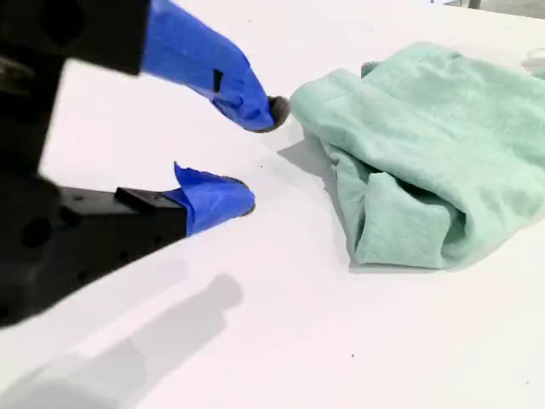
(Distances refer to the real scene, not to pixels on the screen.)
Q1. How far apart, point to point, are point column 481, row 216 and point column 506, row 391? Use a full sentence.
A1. The 3D distance between point column 481, row 216 and point column 506, row 391 comes to 6.7 centimeters.

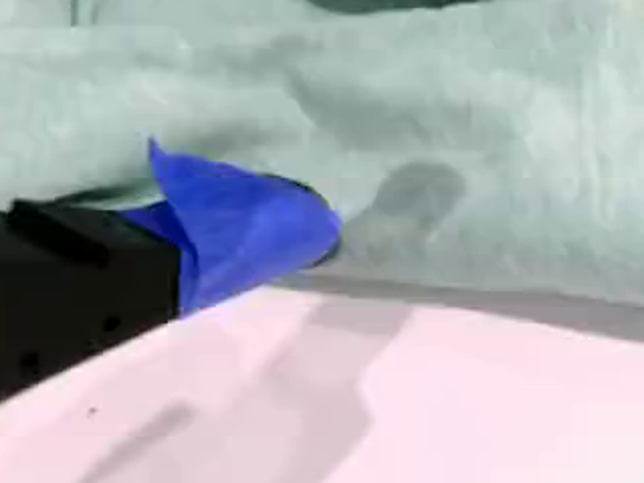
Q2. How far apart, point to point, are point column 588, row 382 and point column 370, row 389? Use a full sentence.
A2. The 3D distance between point column 588, row 382 and point column 370, row 389 comes to 4.3 centimeters.

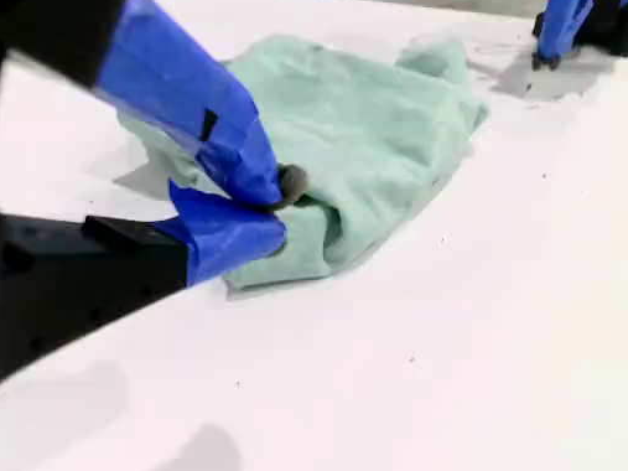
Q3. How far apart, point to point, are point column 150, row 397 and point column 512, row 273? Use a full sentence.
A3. The 3D distance between point column 150, row 397 and point column 512, row 273 comes to 13.8 centimeters.

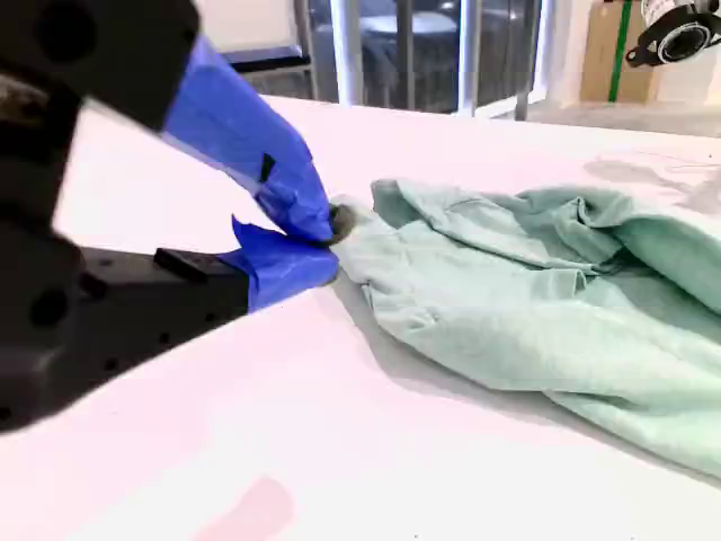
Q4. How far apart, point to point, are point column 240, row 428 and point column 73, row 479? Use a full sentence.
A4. The 3D distance between point column 240, row 428 and point column 73, row 479 comes to 4.7 centimeters.

